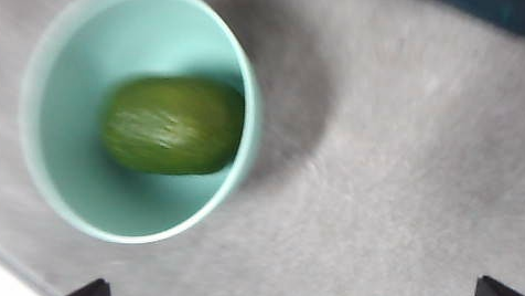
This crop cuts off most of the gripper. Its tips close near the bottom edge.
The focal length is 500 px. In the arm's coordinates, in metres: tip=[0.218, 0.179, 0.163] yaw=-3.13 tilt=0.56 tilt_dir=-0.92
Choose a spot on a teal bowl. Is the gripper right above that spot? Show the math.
Teal bowl: pixel (140, 27)
Going straight down, the gripper lands at: (386, 252)
Error right in the image ≈ -0.118 m
Error up in the image ≈ 0.113 m
Image right, in the arm's axes = (cos(yaw), sin(yaw)) = (cos(-3.13), sin(-3.13)) = (-1.000, -0.012)
Image up, in the arm's axes = (-sin(yaw), cos(yaw)) = (0.012, -1.000)
Move = error right × image right + error up × image up = -0.118 × (-1.000, -0.012) + 0.113 × (0.012, -1.000) = (0.119, -0.112) m
Goal = tip + move = (0.218, 0.179) + (0.119, -0.112) = (0.337, 0.067) m
Length of the move = √(0.119² + (-0.112)²) = 0.163 m
Lined up (within 0.02 m)? 0.163 ≥ 0.02, so no
